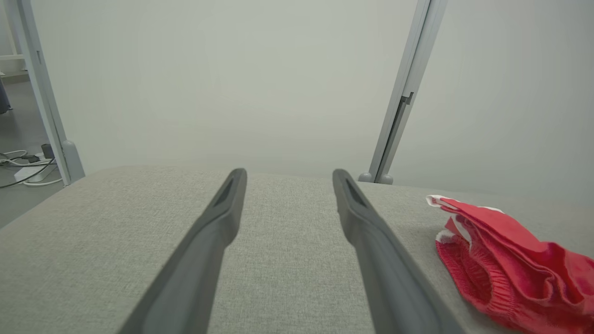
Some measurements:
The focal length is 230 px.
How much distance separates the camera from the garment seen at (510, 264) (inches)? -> 7.3 inches
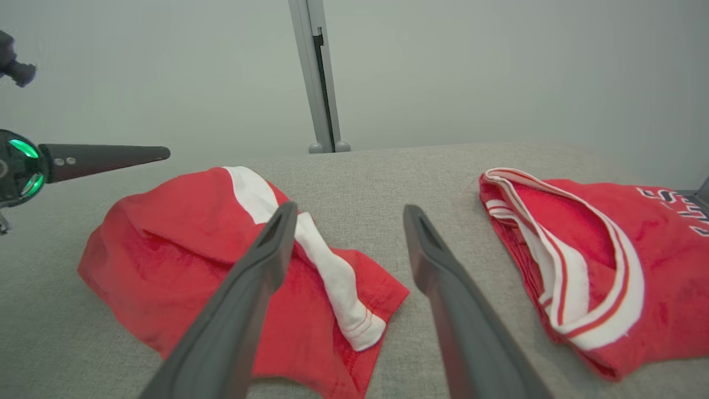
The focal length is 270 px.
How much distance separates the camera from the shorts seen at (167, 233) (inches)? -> 7.7 inches
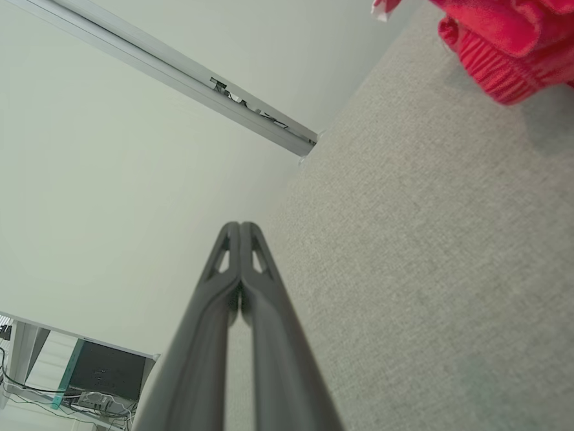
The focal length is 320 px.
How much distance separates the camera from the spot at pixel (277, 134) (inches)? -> 28.0 inches
